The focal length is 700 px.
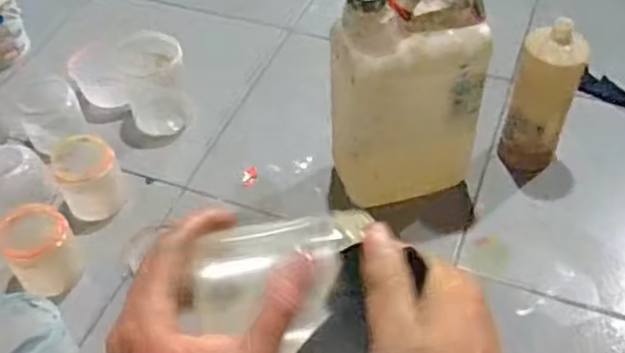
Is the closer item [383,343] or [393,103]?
[383,343]

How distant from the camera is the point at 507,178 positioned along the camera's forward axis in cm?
98.5

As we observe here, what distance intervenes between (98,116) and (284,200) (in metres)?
0.333

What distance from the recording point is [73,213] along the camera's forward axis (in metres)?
0.982

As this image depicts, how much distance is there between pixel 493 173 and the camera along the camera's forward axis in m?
0.997

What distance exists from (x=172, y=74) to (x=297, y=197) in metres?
0.279

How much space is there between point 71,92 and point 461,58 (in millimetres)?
593

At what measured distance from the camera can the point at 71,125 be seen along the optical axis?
1.084m

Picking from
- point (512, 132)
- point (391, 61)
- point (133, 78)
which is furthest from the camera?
point (133, 78)

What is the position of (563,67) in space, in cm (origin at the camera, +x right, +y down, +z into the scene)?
(32.3, -14.0, 89.1)

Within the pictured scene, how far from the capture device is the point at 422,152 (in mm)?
904

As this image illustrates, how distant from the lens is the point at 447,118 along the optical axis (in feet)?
2.861

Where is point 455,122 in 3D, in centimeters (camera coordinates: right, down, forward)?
(18.2, -6.9, 88.0)

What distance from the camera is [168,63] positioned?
106.8 cm

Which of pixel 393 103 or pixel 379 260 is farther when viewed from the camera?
pixel 393 103

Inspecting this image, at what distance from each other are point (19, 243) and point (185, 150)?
292 mm

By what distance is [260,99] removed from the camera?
114.2 centimetres

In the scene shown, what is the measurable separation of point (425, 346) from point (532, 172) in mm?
716

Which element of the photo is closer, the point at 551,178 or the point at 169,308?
the point at 169,308

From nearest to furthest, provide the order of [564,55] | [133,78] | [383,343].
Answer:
[383,343] → [564,55] → [133,78]

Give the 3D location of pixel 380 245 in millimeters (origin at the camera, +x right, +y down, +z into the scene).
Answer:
(34, 35, 349)

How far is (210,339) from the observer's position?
1.072ft

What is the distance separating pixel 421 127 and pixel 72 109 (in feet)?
1.779
